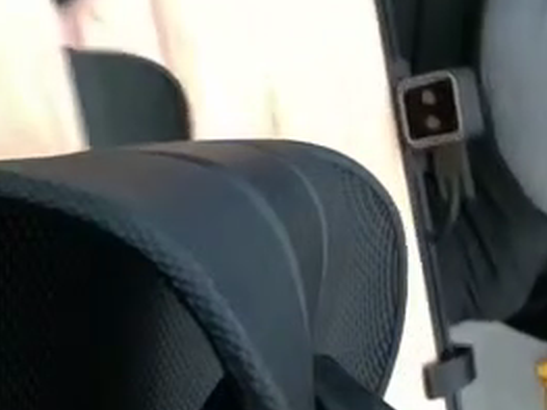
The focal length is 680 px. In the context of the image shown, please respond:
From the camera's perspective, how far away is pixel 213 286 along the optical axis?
0.240 ft

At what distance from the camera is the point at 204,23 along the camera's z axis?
1.272 feet

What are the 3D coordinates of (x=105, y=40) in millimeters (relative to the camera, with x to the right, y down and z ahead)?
(-86, -83, 345)

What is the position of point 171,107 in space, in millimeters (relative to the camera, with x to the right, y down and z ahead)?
(-50, -47, 331)

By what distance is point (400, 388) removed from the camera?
1.524 feet

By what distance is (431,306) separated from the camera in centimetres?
49.5

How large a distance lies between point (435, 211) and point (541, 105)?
0.34 meters

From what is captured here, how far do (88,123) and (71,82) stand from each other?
0.076 feet

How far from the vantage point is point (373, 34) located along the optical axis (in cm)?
48.0

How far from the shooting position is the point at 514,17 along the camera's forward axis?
76.7 centimetres

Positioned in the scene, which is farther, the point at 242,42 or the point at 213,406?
the point at 242,42

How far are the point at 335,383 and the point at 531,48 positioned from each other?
741 millimetres

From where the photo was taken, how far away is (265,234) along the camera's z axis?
0.10 m

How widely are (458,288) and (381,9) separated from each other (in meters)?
0.45

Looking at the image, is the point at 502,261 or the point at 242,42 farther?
the point at 502,261

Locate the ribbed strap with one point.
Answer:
(161, 275)

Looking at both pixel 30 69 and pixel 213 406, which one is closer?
pixel 213 406

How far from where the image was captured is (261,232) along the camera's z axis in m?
0.10
